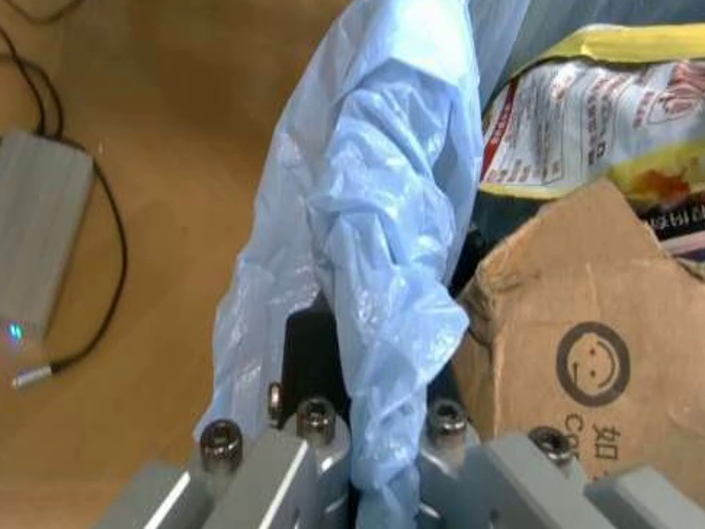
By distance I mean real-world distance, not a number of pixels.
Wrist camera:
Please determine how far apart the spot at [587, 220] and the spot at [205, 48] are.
Looks like 1.099 m.
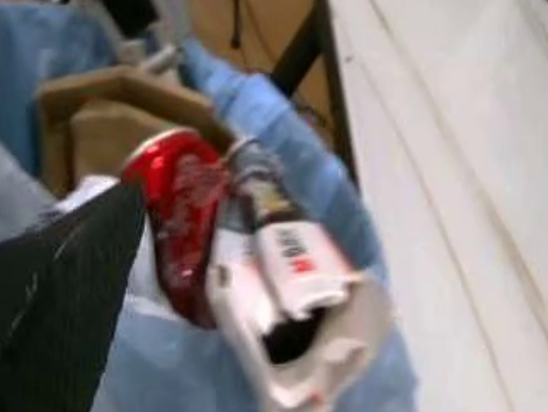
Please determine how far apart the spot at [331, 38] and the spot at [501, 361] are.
Looks like 0.304 m.
